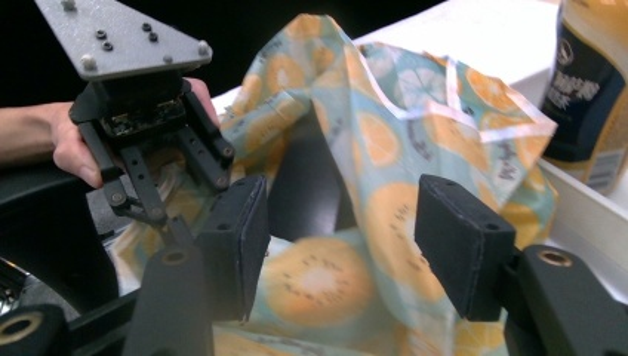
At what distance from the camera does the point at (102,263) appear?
15.2 inches
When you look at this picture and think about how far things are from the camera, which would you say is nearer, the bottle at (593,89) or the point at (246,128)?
the bottle at (593,89)
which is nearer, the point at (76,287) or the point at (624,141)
the point at (624,141)
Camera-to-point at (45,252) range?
13.2 inches
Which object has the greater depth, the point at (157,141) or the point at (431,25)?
the point at (431,25)
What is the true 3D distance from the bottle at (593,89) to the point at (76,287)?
20.0 inches
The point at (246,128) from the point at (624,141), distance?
9.5 inches
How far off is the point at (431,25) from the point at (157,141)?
16.1 inches
